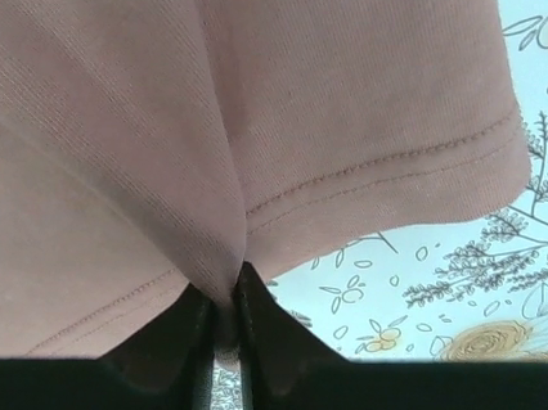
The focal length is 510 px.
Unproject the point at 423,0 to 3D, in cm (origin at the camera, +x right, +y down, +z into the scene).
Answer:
(3.0, -4.1, 10.4)

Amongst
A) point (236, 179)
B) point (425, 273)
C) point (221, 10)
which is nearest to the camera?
point (221, 10)

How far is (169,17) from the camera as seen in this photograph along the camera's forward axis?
0.310 feet

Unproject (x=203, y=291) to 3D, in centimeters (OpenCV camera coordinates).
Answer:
(-1.7, 2.0, 11.9)

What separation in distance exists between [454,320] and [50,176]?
168 mm

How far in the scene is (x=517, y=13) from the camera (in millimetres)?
121

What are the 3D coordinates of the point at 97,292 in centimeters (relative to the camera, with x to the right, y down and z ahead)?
(-5.7, 2.8, 15.8)

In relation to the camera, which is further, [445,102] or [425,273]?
[425,273]

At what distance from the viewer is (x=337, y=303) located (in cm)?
19.0

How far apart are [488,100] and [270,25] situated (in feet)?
0.172

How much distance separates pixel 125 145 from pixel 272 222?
0.052m

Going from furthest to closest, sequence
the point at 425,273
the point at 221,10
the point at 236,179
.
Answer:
1. the point at 425,273
2. the point at 236,179
3. the point at 221,10

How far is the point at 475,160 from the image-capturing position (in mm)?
125

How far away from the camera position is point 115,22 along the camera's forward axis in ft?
0.307

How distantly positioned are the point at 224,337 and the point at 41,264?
6.2 centimetres

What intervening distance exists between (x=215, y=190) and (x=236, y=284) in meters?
0.024

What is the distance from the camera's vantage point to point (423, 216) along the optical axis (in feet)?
0.455

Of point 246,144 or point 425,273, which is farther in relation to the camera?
point 425,273

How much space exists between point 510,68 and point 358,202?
4.8 cm

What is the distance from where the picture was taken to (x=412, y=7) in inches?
4.11

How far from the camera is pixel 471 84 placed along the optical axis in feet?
0.379

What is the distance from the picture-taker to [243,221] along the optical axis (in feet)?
0.422

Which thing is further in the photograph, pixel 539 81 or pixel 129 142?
pixel 539 81
